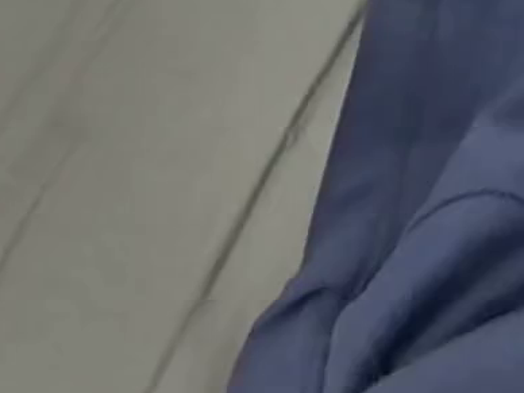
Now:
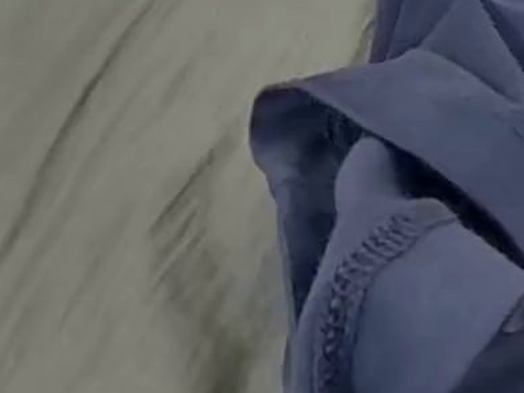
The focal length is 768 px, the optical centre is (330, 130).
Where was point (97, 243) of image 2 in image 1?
out of view
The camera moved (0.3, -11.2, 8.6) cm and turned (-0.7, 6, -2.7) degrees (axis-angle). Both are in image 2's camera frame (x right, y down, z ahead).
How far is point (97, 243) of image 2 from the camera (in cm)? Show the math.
Match in image 1: out of view, so can't triangulate
Depth ≈ 15.8 cm
